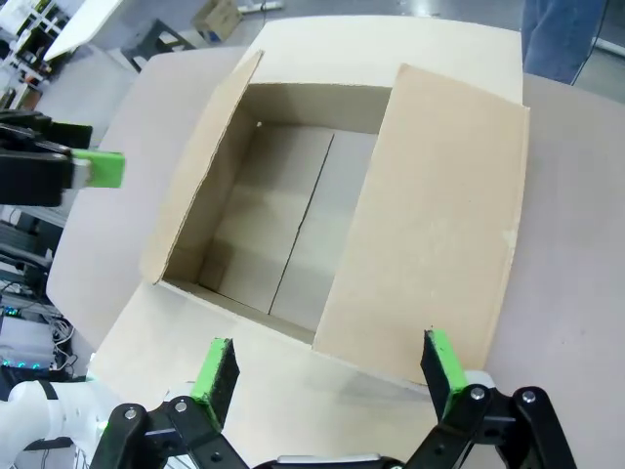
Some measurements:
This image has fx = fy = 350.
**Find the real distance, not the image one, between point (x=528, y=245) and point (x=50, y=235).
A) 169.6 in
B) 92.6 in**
B

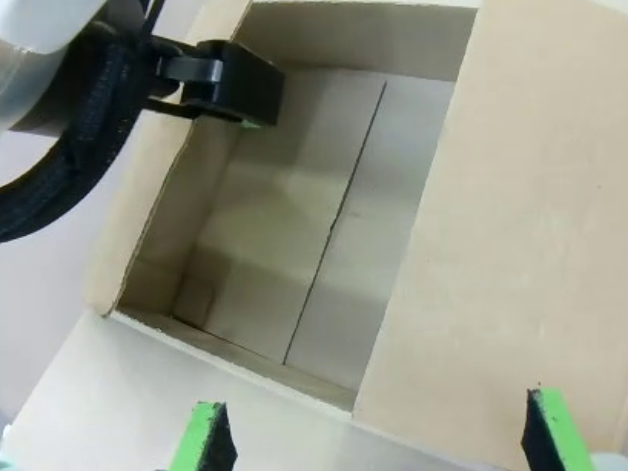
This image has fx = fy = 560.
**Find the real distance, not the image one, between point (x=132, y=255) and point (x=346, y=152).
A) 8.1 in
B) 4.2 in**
A

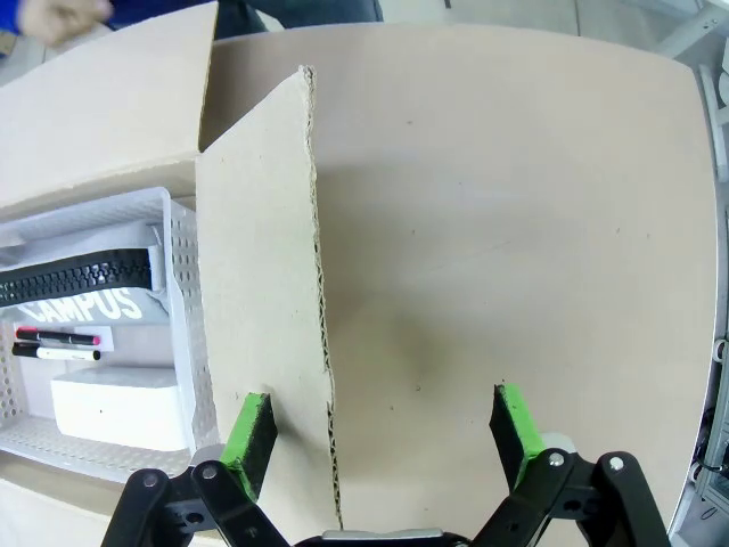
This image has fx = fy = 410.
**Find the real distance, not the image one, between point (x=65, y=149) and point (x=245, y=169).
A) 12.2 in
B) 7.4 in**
B

